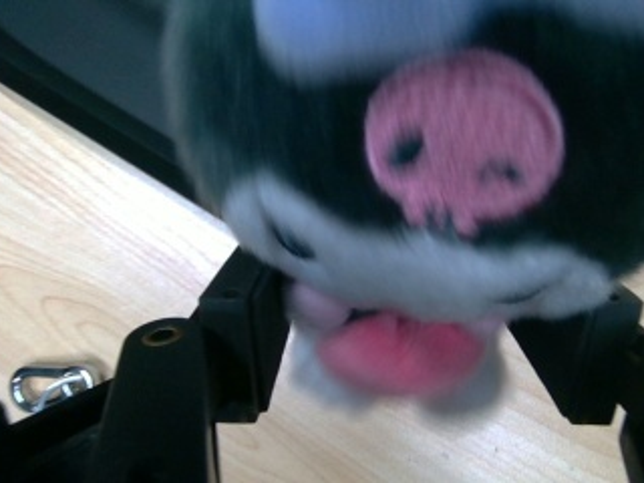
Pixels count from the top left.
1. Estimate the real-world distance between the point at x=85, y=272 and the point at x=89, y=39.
approximately 4.1 in
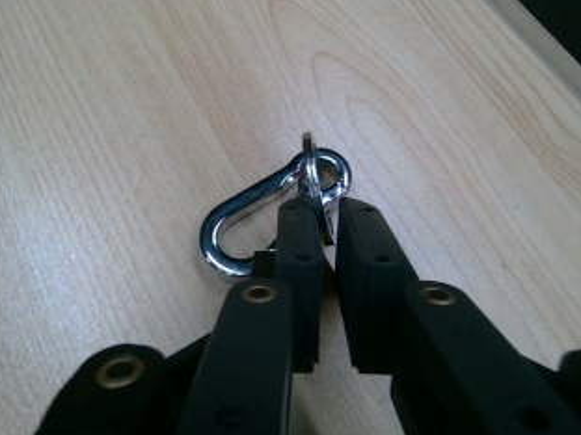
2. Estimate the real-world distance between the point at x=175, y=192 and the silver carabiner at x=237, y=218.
approximately 0.8 in
